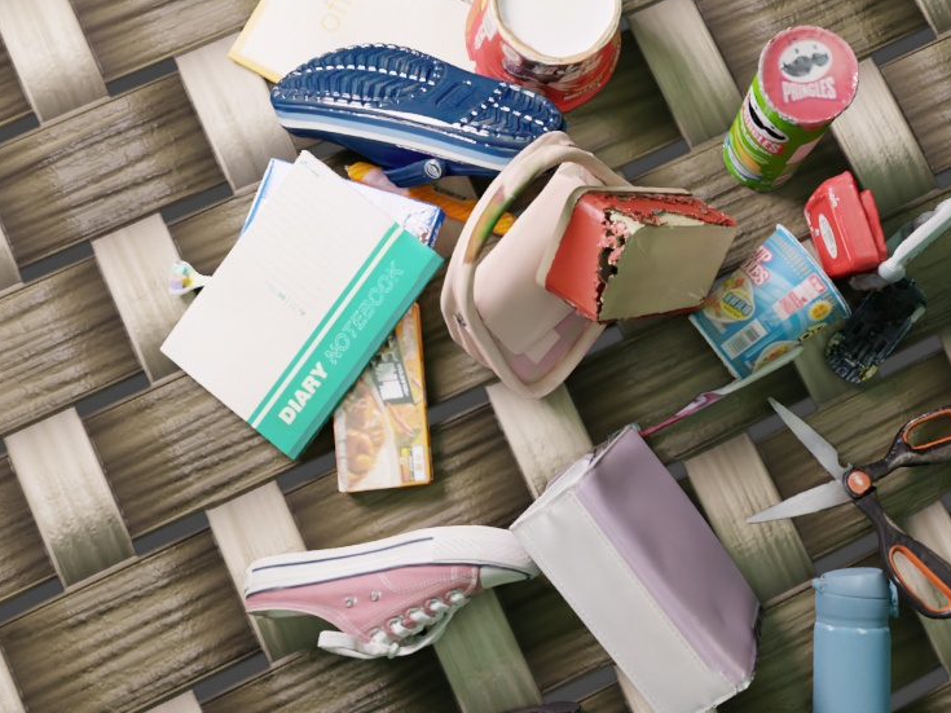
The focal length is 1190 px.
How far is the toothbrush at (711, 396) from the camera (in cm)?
101.3
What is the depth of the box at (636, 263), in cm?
90.8
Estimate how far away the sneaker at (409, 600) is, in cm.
93.2
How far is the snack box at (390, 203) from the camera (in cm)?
99.6
